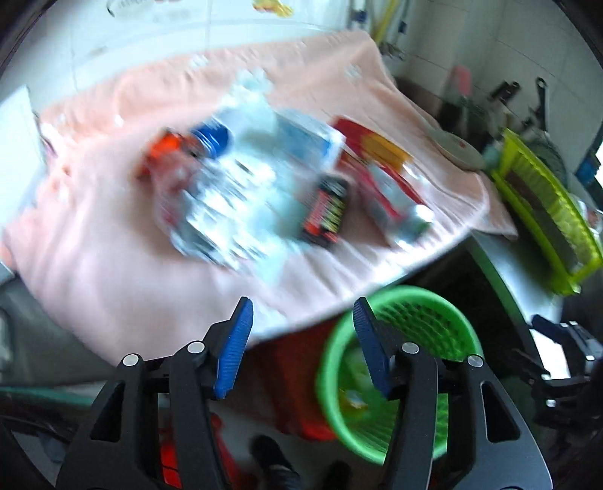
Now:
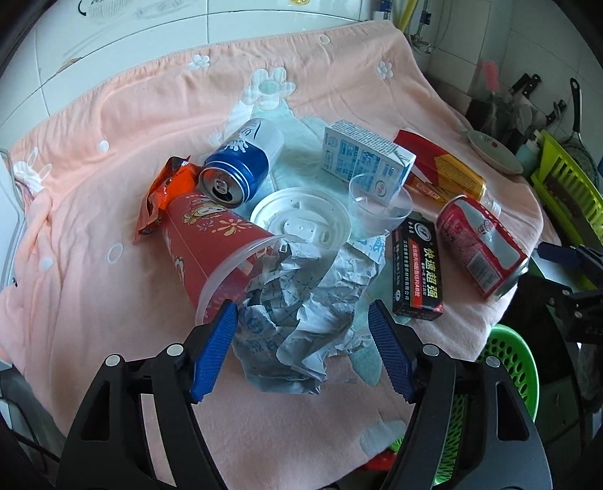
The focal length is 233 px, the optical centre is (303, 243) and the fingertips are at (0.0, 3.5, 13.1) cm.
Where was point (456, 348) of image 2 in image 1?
[345, 272]
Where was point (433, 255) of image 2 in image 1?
[342, 205]
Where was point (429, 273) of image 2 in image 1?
[332, 215]
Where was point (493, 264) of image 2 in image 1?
[386, 208]
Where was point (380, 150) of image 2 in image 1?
[309, 128]
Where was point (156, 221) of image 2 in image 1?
[149, 167]
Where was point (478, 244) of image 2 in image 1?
[377, 195]
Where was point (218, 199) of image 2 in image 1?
[190, 156]
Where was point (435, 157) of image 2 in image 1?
[362, 135]
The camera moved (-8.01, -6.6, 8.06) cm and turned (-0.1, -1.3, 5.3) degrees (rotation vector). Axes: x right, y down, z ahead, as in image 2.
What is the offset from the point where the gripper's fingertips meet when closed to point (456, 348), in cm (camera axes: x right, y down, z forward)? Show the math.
Same point in image 1: (345, 272)
Lens distortion: too large to triangulate
Estimated depth ≈ 15.3 cm
Right of the camera ≈ 13.2 cm
Down from the camera ≈ 9.1 cm
Offset = (right, down, depth) - fingertips = (13.2, 9.1, 15.3) - (0.0, 3.5, 13.1) = (13.2, 5.6, 2.2) cm
Between the fingers? no
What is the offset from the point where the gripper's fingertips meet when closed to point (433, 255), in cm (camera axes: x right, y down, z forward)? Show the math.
Same point in image 1: (342, 205)
Lens distortion: too large to triangulate
Estimated depth ≈ 20.3 cm
Right of the camera ≈ 12.7 cm
Down from the camera ≈ 1.2 cm
Offset = (right, down, depth) - fingertips = (12.7, 1.2, 20.3) - (0.0, 3.5, 13.1) = (12.7, -2.3, 7.2) cm
Between the fingers? no
